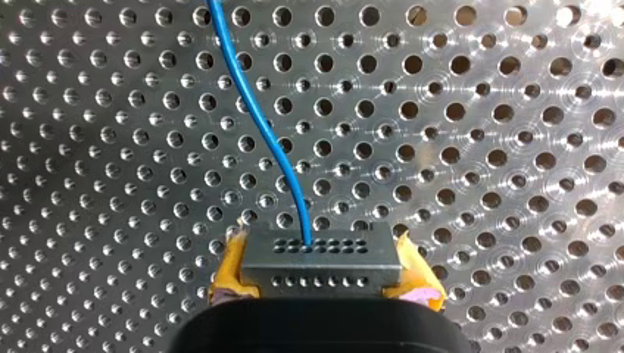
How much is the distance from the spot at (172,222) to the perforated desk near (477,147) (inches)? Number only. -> 6.5
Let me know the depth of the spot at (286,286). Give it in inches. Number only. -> 4.6
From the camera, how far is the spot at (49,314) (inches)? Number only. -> 11.6
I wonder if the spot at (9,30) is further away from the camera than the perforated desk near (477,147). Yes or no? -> Yes
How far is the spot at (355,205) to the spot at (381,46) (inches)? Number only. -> 3.0
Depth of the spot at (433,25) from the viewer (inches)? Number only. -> 7.5
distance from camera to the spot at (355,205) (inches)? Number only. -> 8.8
